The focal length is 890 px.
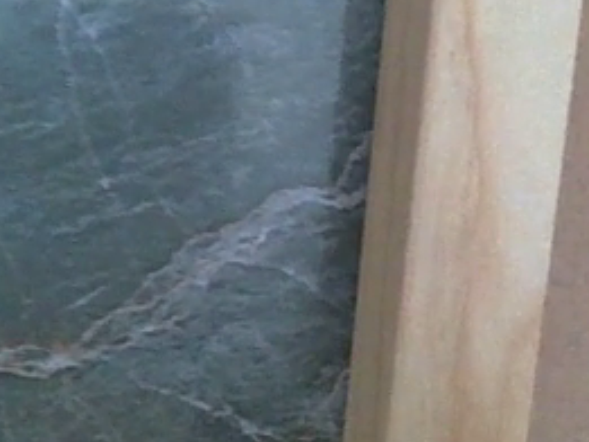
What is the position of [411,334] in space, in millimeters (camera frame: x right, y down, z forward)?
(11, 11, 84)

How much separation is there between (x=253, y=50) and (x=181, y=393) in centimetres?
3.6

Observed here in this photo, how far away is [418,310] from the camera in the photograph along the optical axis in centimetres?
8.3

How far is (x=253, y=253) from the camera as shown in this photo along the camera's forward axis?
9.4 cm

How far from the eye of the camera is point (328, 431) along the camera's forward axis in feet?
0.321

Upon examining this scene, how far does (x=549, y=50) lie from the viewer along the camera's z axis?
83 millimetres

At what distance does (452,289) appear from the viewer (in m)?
0.084

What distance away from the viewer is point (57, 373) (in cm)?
9.1

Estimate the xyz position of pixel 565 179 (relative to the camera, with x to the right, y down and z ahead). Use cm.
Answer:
(2.9, -0.4, 9.2)

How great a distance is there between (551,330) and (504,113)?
0.026 meters

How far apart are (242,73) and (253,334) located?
0.089 ft

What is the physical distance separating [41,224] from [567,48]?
0.175 ft

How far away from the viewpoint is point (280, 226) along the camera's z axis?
0.094 metres

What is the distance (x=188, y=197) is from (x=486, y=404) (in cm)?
3.7

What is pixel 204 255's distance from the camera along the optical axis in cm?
9.3

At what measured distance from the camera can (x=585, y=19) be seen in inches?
3.53

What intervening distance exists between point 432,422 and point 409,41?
0.121 feet

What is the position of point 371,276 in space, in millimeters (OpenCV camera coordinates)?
(8, 6, 92)
